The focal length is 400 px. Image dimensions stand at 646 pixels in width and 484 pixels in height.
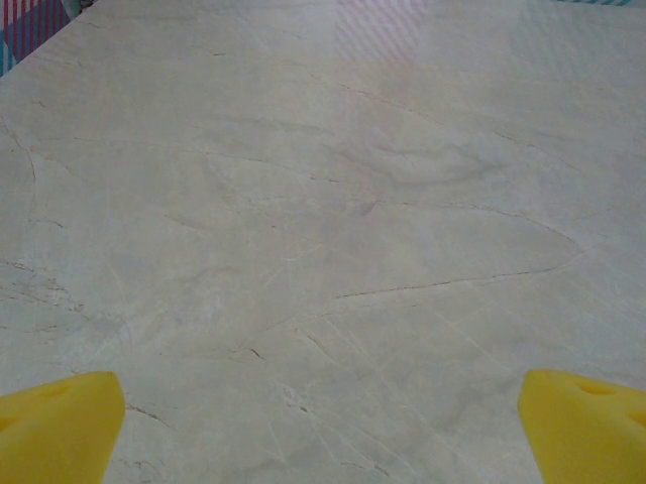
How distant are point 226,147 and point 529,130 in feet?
0.59

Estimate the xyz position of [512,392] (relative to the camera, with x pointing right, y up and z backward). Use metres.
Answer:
(0.070, -0.054, -0.142)

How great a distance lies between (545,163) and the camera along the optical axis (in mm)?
218

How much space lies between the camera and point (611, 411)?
0.227 ft

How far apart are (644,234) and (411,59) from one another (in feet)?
0.60

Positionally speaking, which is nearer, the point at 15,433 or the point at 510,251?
the point at 15,433

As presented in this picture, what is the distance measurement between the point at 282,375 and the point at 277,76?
0.20m

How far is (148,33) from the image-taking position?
304 millimetres

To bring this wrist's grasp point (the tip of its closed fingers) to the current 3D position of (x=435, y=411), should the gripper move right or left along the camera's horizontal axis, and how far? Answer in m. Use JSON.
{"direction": "right", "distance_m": 0.041}

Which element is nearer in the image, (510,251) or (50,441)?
(50,441)

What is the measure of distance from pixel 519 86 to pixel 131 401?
0.947 feet

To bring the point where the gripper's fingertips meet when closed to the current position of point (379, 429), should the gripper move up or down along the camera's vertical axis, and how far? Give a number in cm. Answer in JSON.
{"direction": "down", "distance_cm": 2.8}

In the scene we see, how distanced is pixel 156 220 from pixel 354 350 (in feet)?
0.37

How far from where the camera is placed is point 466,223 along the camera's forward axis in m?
0.19

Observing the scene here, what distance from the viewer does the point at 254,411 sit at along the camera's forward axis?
0.14m

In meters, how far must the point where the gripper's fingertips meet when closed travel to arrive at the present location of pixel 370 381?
0.06

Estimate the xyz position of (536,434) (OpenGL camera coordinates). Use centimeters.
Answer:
(4.9, -4.3, -8.8)

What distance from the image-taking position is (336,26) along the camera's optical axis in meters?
0.32

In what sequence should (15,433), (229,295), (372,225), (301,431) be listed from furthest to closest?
(372,225) → (229,295) → (301,431) → (15,433)

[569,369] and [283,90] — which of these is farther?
[283,90]

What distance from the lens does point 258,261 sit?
176mm

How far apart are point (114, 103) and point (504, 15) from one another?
317 mm

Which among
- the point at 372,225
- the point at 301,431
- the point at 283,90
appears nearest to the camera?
the point at 301,431

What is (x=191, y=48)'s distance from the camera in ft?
0.95

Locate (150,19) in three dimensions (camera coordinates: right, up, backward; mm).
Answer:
(-135, 182, -319)

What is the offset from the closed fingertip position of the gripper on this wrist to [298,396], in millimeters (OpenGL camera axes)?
(-8, -19, -48)

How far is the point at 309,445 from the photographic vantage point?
13.1 cm
